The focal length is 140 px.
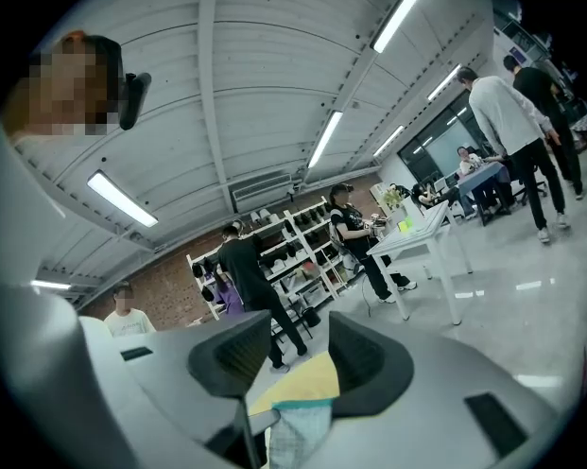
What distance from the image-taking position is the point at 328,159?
3.707 m

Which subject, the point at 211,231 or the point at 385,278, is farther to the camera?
the point at 211,231

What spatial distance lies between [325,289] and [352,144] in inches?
151.00

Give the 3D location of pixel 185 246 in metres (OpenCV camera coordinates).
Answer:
(-2.458, 0.246, 2.833)

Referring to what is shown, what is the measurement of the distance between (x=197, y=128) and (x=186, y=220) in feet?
6.979

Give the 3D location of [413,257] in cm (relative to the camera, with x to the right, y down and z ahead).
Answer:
(97.9, 18.0, 95.1)

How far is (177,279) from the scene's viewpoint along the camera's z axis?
2551 millimetres

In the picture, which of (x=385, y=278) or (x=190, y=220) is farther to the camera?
(x=190, y=220)

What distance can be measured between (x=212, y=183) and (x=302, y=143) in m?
1.924

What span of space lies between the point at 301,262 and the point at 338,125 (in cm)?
296.4

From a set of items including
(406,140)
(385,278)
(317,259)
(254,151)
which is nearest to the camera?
(385,278)

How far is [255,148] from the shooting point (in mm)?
2210

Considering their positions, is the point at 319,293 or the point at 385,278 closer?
the point at 385,278

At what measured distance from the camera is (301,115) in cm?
197.1

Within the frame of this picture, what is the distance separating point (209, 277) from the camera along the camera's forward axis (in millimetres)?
2257

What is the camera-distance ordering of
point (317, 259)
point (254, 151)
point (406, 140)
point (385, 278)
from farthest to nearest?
point (406, 140) → point (317, 259) → point (254, 151) → point (385, 278)

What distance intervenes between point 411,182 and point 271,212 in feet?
16.026

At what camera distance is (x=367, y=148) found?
3672mm

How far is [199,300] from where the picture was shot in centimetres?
253.1

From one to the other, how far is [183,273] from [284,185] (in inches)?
117.71

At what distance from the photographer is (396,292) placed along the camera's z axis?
1.074 metres

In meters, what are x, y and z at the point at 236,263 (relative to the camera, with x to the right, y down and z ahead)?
(-0.549, 0.275, 1.317)

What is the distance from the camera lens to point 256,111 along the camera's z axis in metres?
1.572
